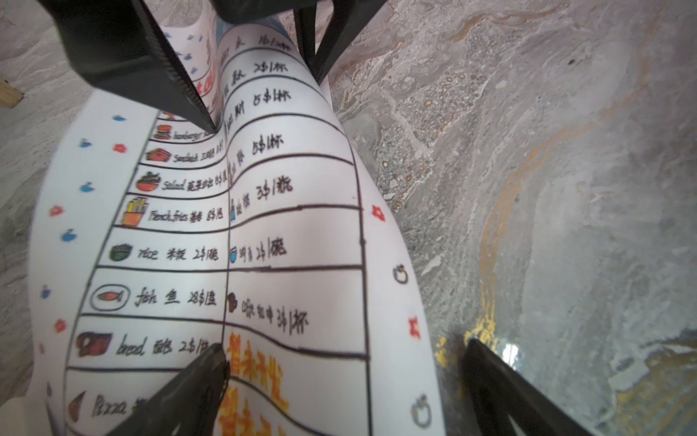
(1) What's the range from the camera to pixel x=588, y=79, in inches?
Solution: 5.3 inches.
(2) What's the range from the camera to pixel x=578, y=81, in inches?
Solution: 5.3 inches.
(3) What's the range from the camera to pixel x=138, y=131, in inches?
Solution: 6.2 inches.
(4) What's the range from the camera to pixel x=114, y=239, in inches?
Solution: 4.9 inches.
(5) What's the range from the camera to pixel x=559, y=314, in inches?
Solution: 3.9 inches.
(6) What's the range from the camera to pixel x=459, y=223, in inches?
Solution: 4.6 inches.
